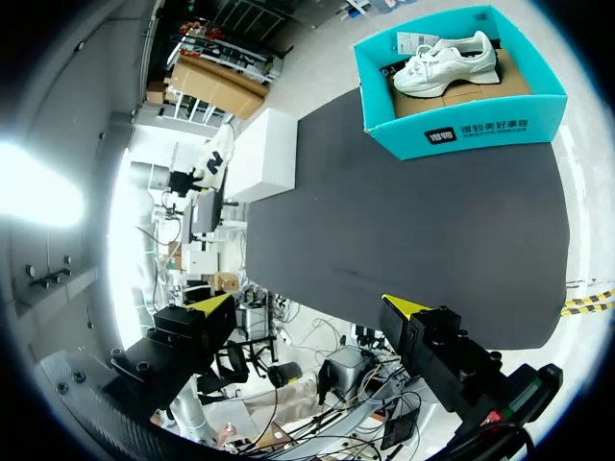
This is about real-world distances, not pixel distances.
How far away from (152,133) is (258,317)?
190.53 inches

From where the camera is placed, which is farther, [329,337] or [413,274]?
[329,337]

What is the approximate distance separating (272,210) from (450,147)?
689mm

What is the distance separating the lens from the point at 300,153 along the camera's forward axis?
72.4 centimetres

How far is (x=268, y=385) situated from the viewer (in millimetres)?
2091

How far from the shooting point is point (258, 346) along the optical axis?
2.19 metres

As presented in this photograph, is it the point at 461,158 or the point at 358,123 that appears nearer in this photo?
the point at 461,158

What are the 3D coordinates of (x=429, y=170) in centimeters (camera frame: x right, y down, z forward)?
(26.1, -12.2, 37.6)

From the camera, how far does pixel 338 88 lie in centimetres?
167.3

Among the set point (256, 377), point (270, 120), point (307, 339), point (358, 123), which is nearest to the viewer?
point (358, 123)

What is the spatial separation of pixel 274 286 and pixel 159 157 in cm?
481.7

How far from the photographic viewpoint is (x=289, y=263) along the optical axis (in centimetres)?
72.2

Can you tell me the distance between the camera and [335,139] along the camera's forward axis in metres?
0.60

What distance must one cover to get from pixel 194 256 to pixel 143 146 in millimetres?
3025

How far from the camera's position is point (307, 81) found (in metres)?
2.09

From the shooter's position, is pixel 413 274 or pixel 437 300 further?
pixel 413 274

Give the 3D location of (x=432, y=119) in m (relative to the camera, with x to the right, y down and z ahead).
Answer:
(0.196, -0.170, 0.246)

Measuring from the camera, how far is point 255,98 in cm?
289.6

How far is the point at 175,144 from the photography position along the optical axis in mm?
3397

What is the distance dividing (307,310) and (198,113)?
16.862 ft

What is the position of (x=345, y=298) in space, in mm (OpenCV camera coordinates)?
(98, 195, 523)

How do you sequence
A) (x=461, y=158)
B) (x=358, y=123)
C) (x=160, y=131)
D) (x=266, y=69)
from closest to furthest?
(x=461, y=158)
(x=358, y=123)
(x=266, y=69)
(x=160, y=131)

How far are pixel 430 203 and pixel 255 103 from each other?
11.687 feet
